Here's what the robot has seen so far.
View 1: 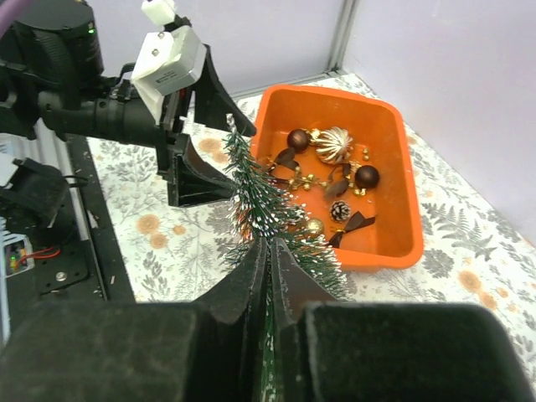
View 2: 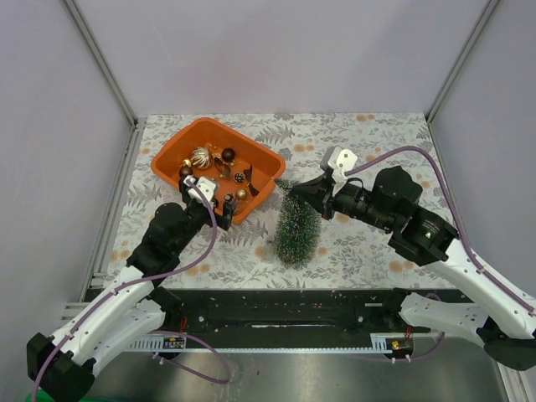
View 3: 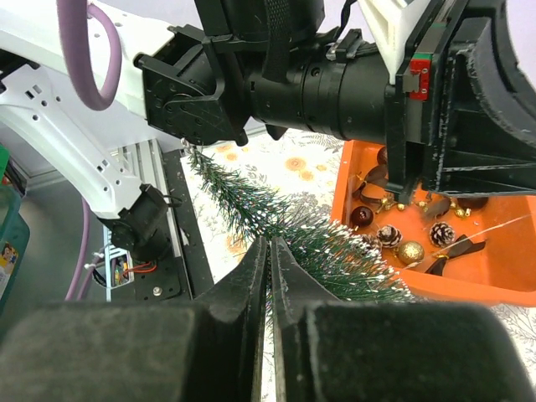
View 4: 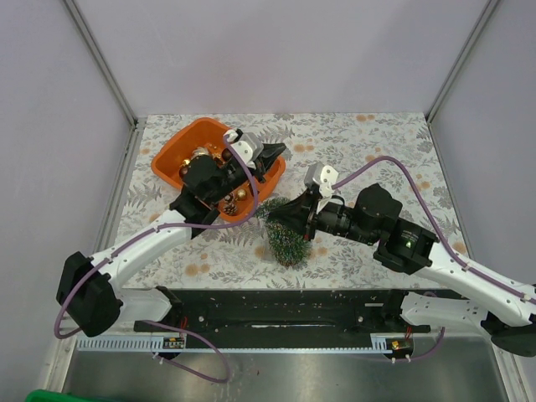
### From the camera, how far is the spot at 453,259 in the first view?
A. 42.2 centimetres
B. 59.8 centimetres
B.

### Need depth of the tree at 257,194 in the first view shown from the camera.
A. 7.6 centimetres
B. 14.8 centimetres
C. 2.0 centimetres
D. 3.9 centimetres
B.

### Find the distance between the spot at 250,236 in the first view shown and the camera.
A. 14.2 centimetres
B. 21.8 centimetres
A.

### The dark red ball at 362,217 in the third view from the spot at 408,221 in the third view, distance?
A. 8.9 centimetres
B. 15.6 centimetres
A.

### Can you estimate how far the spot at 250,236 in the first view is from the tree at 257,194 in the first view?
1.9 centimetres

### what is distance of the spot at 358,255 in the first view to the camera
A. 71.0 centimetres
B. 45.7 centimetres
B.

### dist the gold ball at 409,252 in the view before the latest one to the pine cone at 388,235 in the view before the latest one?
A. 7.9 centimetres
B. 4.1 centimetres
B.

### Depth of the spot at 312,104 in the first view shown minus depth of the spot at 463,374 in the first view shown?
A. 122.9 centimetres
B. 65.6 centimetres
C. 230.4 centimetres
B.

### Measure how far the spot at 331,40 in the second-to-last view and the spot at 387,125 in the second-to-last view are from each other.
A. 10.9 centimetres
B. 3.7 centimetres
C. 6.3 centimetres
C.

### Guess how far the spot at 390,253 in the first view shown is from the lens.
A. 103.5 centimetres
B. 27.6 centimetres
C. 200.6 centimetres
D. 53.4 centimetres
D.

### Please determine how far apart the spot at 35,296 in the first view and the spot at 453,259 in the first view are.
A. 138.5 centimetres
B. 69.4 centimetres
B.

